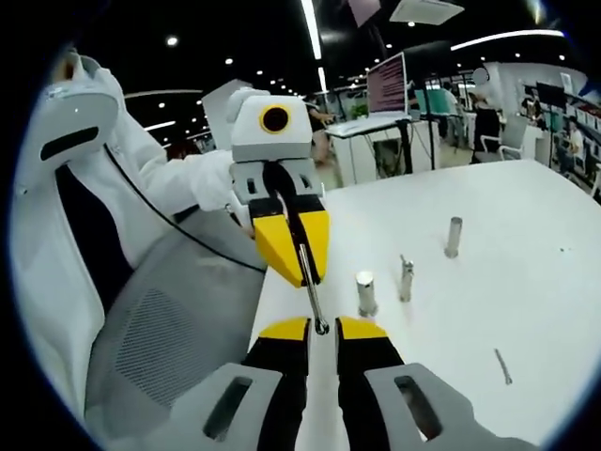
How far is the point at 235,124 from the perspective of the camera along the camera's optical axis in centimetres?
15.3

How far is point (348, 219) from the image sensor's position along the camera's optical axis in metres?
0.441

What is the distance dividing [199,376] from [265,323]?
0.127 meters

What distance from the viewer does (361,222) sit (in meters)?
0.417

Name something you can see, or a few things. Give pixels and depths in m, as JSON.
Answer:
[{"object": "cotter pin", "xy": [308, 272], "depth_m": 0.107}]

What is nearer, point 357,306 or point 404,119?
point 357,306

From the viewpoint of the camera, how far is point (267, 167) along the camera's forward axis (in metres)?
0.182

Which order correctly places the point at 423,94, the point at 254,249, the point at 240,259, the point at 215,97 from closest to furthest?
the point at 240,259 → the point at 254,249 → the point at 423,94 → the point at 215,97

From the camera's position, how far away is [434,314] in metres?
0.199

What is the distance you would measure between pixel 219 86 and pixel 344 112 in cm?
304.8

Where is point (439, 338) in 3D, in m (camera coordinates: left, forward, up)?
(-0.143, 0.169, -0.123)

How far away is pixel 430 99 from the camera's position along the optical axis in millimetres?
1213

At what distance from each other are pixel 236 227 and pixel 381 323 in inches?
11.80

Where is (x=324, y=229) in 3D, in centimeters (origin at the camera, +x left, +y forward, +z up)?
(-0.6, 12.4, 0.0)

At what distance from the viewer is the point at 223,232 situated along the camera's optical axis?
1.100ft

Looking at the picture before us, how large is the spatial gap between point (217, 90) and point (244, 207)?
454.3cm

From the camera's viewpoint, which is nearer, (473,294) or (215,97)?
(473,294)

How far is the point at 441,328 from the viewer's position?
0.586ft
